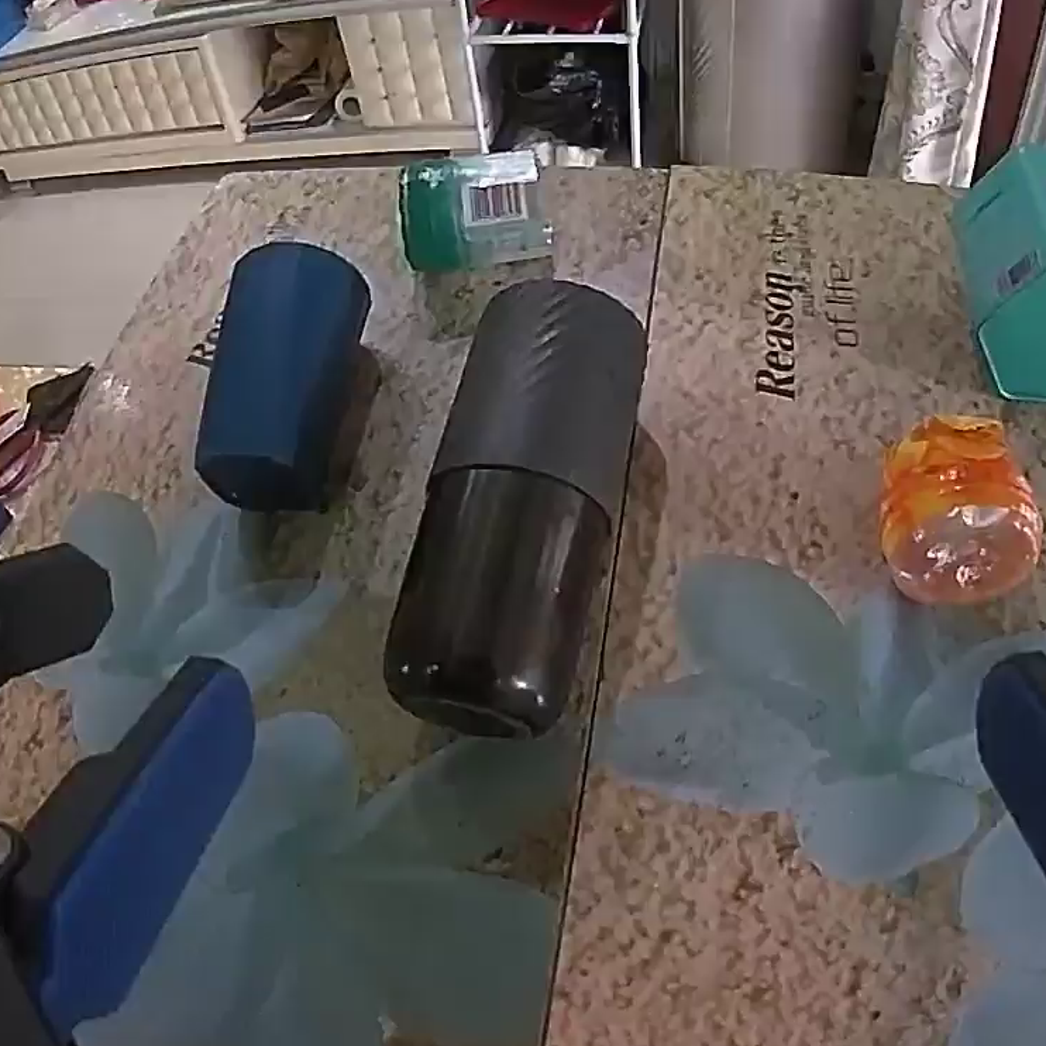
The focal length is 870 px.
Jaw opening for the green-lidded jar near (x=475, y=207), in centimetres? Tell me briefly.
About 7.7 cm, judging by the image.
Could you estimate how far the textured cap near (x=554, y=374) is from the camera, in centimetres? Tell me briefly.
It's roughly 33.8 cm from the lens.
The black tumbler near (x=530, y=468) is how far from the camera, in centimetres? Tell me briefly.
Depth: 31.3 cm.
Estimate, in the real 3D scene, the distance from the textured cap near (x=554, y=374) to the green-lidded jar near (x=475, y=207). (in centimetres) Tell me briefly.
Around 15.0 cm.
